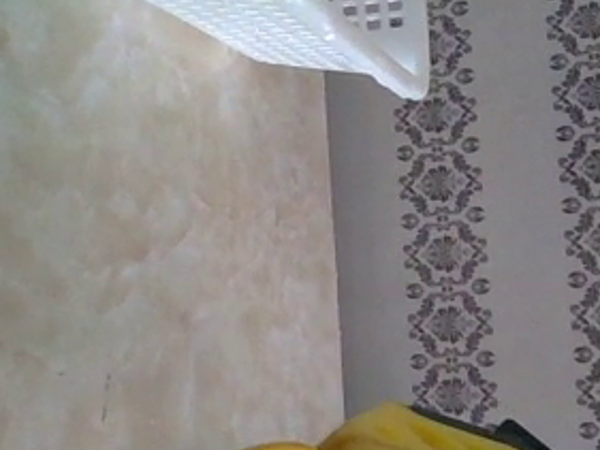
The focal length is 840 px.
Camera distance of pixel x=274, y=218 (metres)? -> Looks like 0.546 m.
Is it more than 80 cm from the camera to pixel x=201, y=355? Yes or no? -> no
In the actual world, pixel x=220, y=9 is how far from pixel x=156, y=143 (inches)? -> Approximately 2.9 in.
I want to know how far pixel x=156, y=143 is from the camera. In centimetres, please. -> 41.3 cm, roughly.
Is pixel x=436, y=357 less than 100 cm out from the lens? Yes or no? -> yes
